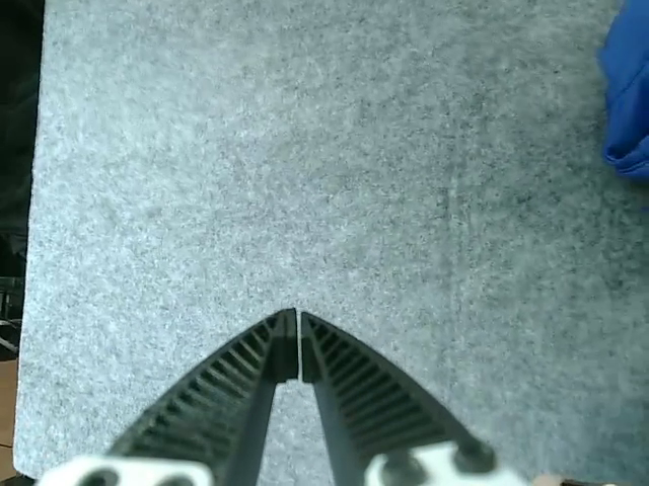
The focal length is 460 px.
Compute the depth of the bare grey bench at (304, 153) in camera coordinates.
about 32.0 centimeters
Compute the depth of the spot at pixel (448, 286) in camera coordinates.
about 27.8 centimeters
Compute the depth of the spot at pixel (77, 403) in camera coordinates.
about 39.0 centimeters
Compute the depth of the spot at pixel (493, 272) in camera coordinates.
about 26.9 centimeters
Compute the depth of the spot at pixel (109, 75) in camera coordinates.
about 40.0 centimeters
Compute the depth of the spot at pixel (357, 32) in camera coordinates.
about 31.1 centimeters
From the camera's point of view, is the spot at pixel (283, 182) more than 10 centimeters away? Yes or no?
yes
The bare grey bench at (304, 153) and the spot at pixel (109, 75): distance?
about 20.8 centimeters
